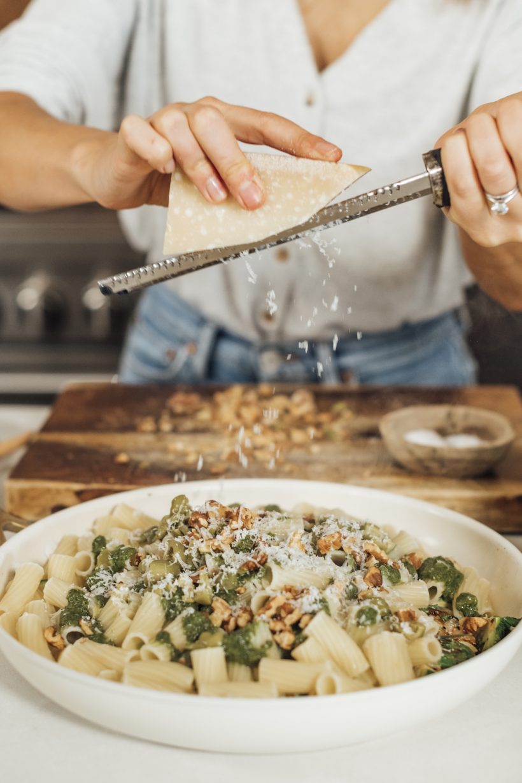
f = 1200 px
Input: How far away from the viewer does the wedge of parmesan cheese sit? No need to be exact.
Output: Close to 29 in.
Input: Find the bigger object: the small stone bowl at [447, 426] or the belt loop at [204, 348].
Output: It'd be the small stone bowl.
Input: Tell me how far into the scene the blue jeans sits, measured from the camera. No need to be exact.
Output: Maybe 45 in.
